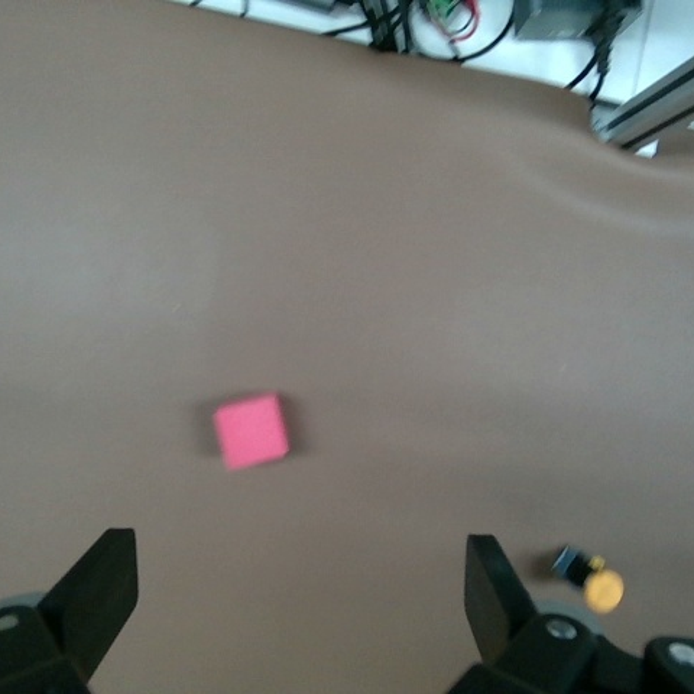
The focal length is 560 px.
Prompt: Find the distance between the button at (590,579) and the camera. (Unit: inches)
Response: Its depth is about 22.8 in.

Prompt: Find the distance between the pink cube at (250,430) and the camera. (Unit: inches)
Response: Its depth is about 21.6 in.

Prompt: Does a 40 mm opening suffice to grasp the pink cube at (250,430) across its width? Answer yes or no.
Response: no

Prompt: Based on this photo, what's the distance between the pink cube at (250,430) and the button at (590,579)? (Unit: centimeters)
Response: About 38.5 cm.

